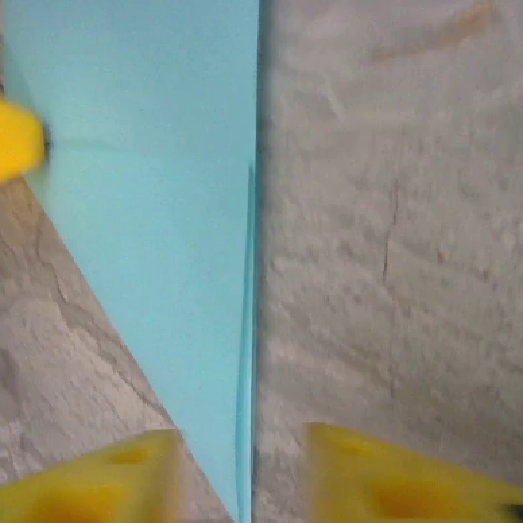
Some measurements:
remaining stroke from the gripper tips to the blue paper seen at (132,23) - 82 mm
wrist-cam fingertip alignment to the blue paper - 29 mm left, 68 mm up
